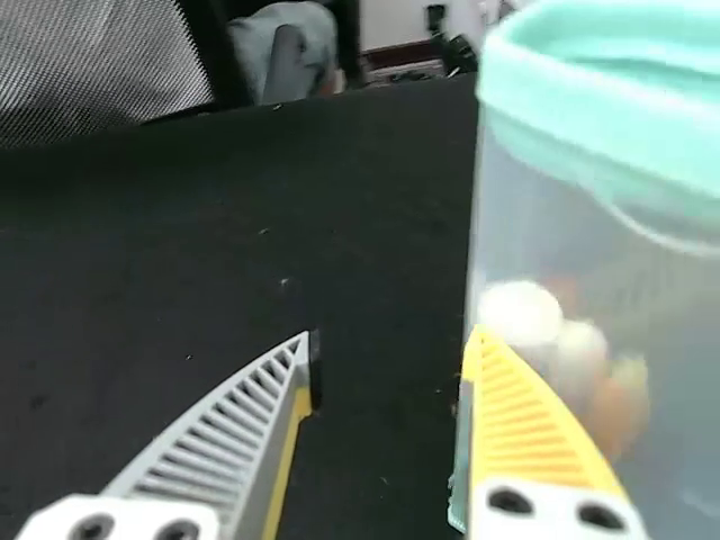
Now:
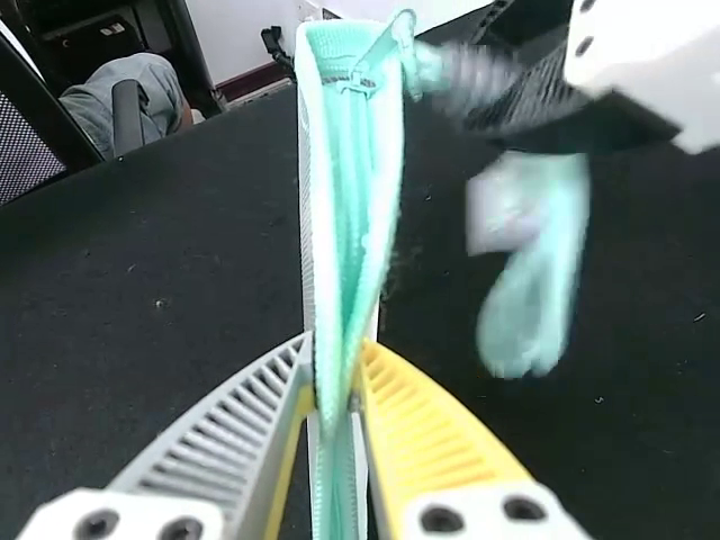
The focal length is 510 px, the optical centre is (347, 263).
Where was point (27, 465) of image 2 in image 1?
[104, 421]
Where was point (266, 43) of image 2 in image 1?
[430, 19]
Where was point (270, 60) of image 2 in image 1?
[428, 37]
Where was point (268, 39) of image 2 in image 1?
[431, 16]
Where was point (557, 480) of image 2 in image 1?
out of view
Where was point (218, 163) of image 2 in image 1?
[382, 140]
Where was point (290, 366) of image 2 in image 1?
on the gripper
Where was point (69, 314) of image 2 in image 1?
[187, 263]
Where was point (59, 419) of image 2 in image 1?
[149, 379]
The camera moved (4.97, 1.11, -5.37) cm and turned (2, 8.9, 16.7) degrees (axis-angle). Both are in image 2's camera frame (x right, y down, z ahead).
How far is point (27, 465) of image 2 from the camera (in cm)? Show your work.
Same point in image 1: (104, 421)
Lens distortion: small
Corrected for the turn = (104, 421) rotated by (-2, -8.9, -16.7) degrees = (62, 537)
Parallax in y = 537 - 465 = 72 px
Pixels from centre = 537 - 263 = 274 px
Depth = (focal length × move down - pixels from centre × move ahead) / parallax = (510 × 1.11 - 274 × (-5.37)) / 72 = (566.1 - (-1471.38)) / 72 = 2037.48 / 72 = 28.3 cm
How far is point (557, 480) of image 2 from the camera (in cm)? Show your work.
Same point in image 1: out of view, so can't triangulate
Estimated depth ≈ 25.7 cm
